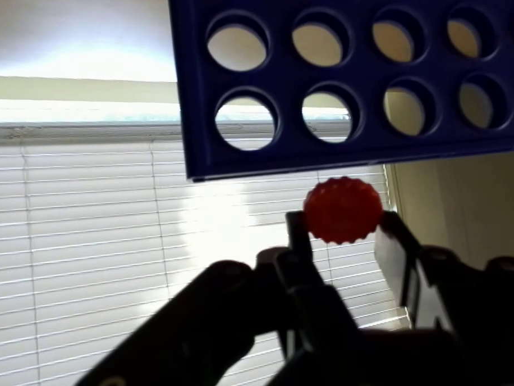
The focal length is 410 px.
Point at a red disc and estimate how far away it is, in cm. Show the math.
Location: (343, 207)
Endpoints: (304, 215), (381, 205)
Span in the image = sqrt((381 - 304)^2 + (215 - 205)^2) = 78 px
True span ≈ 3.0 cm
Depth = focal length * true span / span in the image = 410 * 3.0 / 78 = 15.8 cm
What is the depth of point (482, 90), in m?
0.193
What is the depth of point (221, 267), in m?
0.120
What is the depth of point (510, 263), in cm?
11.9
